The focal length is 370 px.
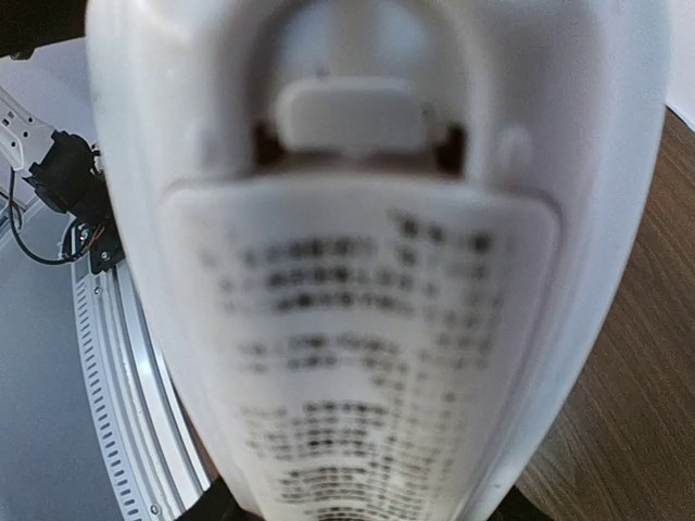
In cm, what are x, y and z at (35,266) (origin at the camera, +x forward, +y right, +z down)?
(45.1, -52.4, 1.3)

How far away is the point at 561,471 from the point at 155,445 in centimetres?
37.3

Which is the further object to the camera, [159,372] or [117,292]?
[117,292]

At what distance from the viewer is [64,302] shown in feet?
1.322

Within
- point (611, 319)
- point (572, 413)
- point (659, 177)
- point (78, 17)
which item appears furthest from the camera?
point (659, 177)

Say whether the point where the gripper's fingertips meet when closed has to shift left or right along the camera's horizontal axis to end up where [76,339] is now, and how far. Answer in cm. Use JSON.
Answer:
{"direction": "left", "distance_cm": 35.5}

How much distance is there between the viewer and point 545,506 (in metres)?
0.218

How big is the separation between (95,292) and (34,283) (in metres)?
0.182

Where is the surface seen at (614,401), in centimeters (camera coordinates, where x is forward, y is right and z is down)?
(24.0, 22.0, 12.0)

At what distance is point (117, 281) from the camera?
15.62 inches

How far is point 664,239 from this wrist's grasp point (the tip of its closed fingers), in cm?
37.9

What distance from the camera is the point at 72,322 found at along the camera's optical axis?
0.384 metres

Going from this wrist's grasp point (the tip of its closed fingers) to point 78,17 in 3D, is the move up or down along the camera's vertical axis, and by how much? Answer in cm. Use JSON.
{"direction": "up", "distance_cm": 12.1}

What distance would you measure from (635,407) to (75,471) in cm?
58.2

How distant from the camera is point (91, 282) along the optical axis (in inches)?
15.98

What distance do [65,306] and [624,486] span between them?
66.3 centimetres

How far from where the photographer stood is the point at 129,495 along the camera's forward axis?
279mm

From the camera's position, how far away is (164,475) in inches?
11.27

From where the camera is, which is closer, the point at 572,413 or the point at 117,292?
the point at 572,413

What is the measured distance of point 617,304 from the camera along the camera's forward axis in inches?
10.73

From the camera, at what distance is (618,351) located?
25.6 cm

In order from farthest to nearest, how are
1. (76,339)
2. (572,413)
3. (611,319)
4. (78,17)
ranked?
(76,339) > (611,319) > (572,413) > (78,17)

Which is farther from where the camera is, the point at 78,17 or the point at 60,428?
the point at 60,428

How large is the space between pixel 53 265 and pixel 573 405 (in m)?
0.680

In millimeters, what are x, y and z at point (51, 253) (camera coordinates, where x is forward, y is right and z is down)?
(453, -482, -8)

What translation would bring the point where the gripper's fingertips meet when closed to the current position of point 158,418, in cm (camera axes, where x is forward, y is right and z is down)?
(22.2, -19.9, 10.8)

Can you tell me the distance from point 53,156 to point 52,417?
32.4cm
